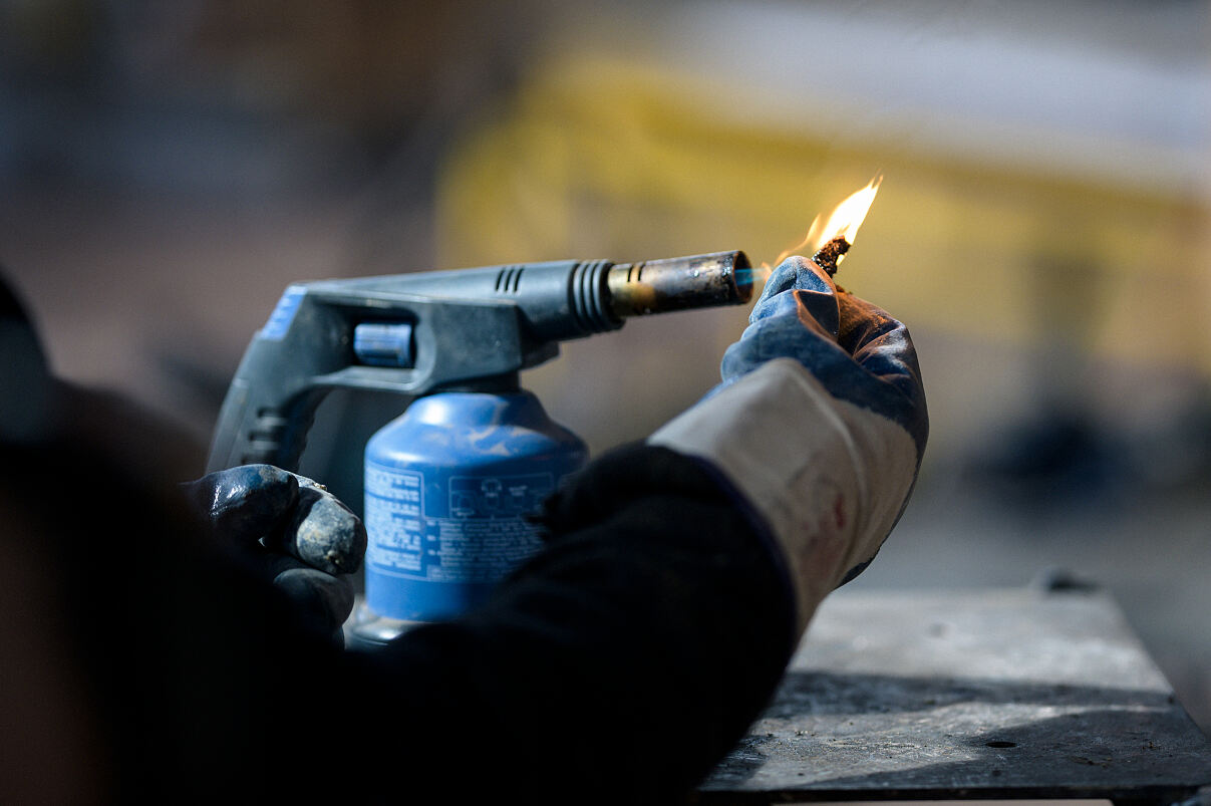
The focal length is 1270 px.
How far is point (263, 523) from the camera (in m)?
0.521
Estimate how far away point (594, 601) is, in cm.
38.0
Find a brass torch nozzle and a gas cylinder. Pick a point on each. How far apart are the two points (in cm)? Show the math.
Brass torch nozzle: at (679, 284), depth: about 53.6 cm
Gas cylinder: at (455, 504), depth: about 55.5 cm
Offset in the image plane: about 13.5 cm
Depth offset = 55.5 - 53.6 = 1.9 cm
Distance = sqrt(offset in the image plane^2 + depth offset^2) = sqrt(13.5^2 + 1.9^2) = 13.6 cm
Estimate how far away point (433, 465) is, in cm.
55.7
